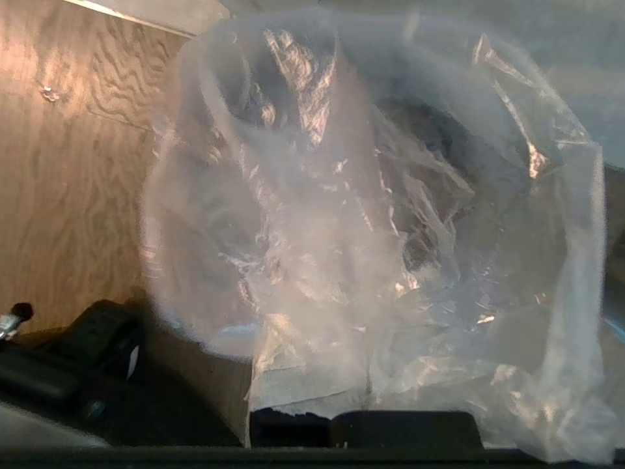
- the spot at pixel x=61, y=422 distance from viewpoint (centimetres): 40
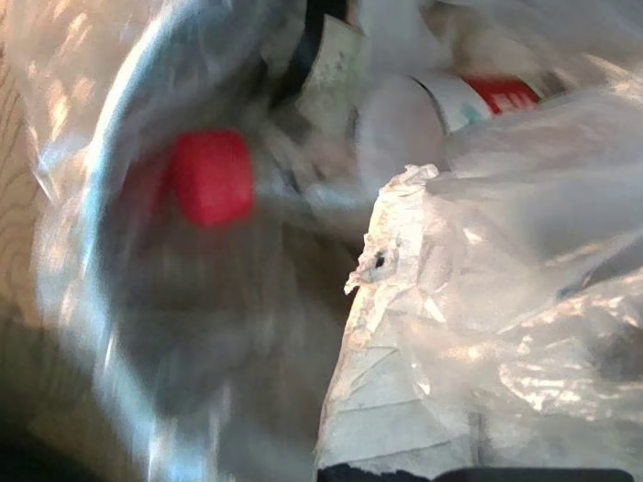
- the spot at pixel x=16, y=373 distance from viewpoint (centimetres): 57
